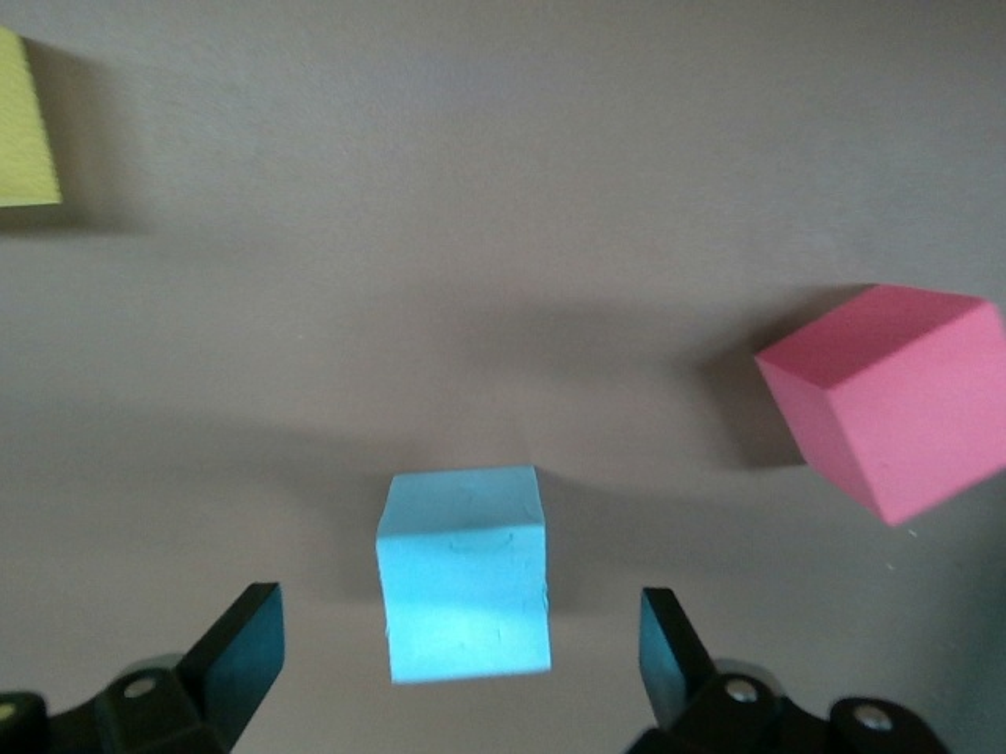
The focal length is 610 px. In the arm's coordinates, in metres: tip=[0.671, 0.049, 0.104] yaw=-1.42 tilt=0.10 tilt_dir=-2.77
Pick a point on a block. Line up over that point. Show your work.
Block: pixel (459, 533)
Spot straight below the gripper: (472, 495)
Gap right in the picture ≈ -0.005 m
Gap up in the picture ≈ -0.005 m
Picture right, in the arm's axes = (cos(yaw), sin(yaw)) = (cos(-1.42), sin(-1.42)) = (0.150, -0.989)
Picture up, in the arm's axes = (-sin(yaw), cos(yaw)) = (0.989, 0.150)
Move = gap right × picture right + gap up × picture up = -0.005 × (0.150, -0.989) + (-0.005) × (0.989, 0.150) = (-0.006, 0.004) m
New position = tip + move = (0.671, 0.049) + (-0.006, 0.004) = (0.665, 0.053) m
Length of the move = √((-0.006)² + 0.004²) = 0.007 m
Lined up before the move (within 0.02 m)? 0.007 < 0.02, so yes
